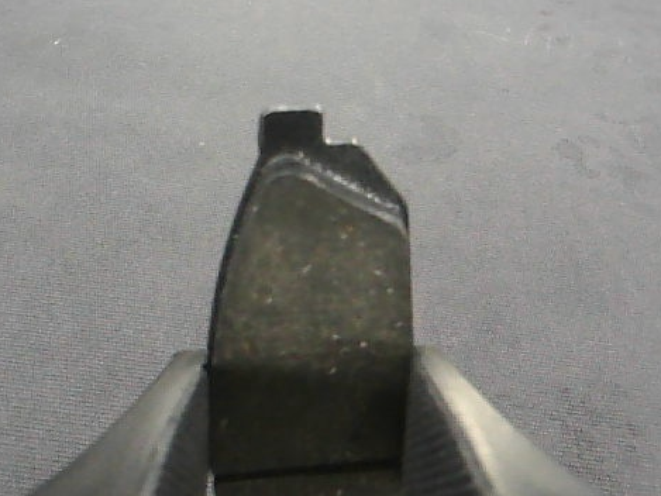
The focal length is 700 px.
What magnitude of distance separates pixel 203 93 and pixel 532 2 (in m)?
0.348

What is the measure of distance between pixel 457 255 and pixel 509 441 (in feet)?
1.142

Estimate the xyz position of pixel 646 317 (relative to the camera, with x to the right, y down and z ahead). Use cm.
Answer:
(18.2, 4.0, 41.3)

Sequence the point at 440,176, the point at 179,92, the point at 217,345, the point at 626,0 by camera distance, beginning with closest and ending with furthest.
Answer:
the point at 217,345, the point at 440,176, the point at 179,92, the point at 626,0

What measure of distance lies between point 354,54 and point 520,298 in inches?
10.83

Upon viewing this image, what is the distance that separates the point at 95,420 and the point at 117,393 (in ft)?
0.055

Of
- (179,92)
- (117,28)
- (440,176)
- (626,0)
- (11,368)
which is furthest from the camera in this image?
(626,0)

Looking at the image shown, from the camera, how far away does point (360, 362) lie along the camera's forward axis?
122mm

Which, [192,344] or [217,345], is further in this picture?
[192,344]

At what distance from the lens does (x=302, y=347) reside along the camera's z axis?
4.77 inches

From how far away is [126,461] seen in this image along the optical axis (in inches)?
3.38

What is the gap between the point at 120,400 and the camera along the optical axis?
1.141 ft

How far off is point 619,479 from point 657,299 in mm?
127

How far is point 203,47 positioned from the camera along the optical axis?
0.575 m

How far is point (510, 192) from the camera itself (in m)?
0.480

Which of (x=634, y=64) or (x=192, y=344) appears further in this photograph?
(x=634, y=64)

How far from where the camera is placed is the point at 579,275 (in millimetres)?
432

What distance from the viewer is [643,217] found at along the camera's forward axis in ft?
1.550

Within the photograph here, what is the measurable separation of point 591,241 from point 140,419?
1.327ft

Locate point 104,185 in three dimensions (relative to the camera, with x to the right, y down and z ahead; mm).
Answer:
(-148, -41, 452)

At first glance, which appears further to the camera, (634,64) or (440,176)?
(634,64)

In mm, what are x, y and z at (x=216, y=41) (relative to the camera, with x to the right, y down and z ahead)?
(-97, -175, 584)

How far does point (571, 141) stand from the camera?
0.526 metres
